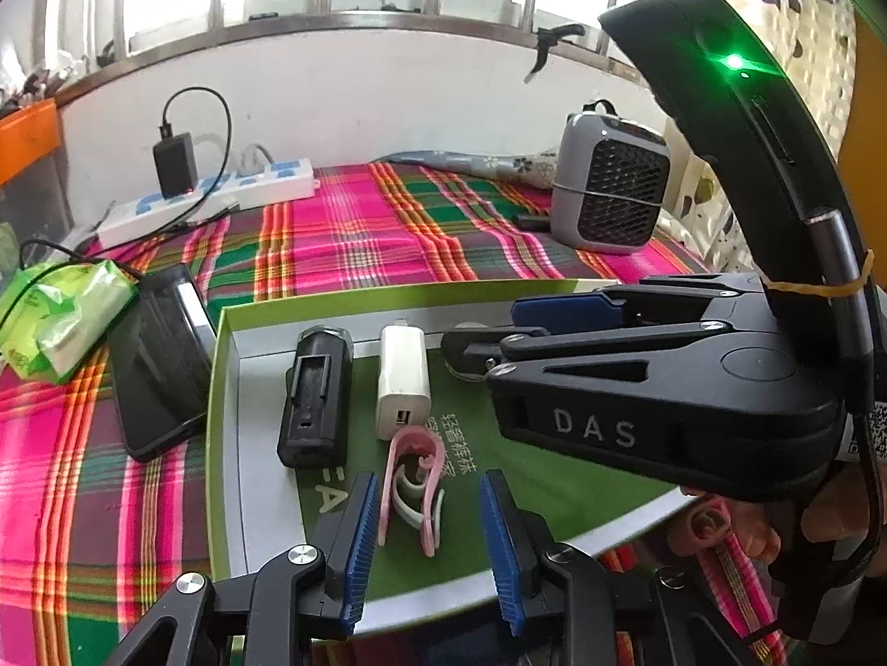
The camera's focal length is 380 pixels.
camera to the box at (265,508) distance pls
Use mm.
That's 138 millimetres.
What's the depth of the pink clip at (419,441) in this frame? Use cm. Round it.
Its depth is about 15 centimetres.
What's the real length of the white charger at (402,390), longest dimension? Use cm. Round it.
My estimate is 4 centimetres.
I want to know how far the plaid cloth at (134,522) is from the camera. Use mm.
It's about 130 millimetres away.
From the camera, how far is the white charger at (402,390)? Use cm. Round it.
The white charger at (402,390) sits about 14 centimetres away.
